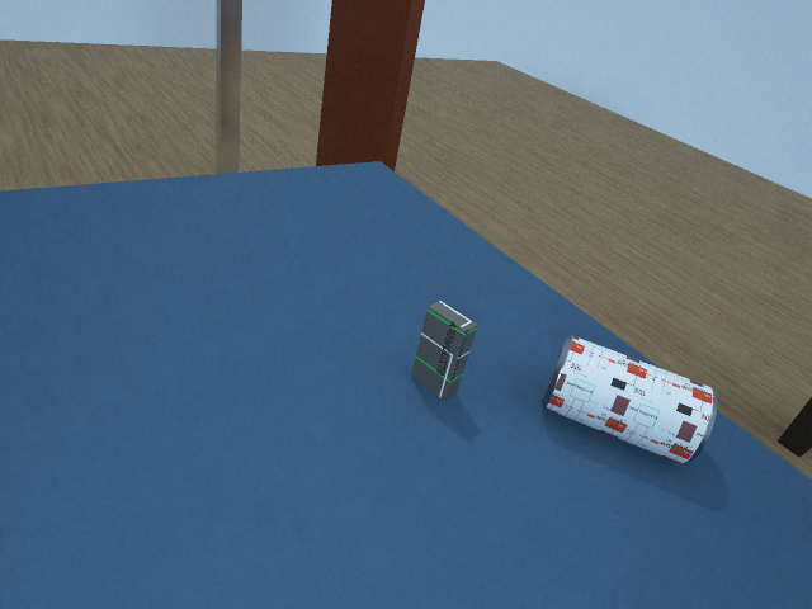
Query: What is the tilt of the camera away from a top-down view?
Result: Approx. 56 deg.
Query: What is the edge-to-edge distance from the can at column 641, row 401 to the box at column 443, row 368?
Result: Approx. 6.8 centimeters.
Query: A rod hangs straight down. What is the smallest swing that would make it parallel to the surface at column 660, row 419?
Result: Approx. 26 deg.
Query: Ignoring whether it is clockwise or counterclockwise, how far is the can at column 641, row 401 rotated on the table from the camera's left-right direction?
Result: Approx. 23 deg.
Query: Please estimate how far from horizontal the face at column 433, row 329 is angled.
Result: Approx. 90 deg.
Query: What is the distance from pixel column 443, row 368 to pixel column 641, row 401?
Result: Approx. 15.4 centimeters.
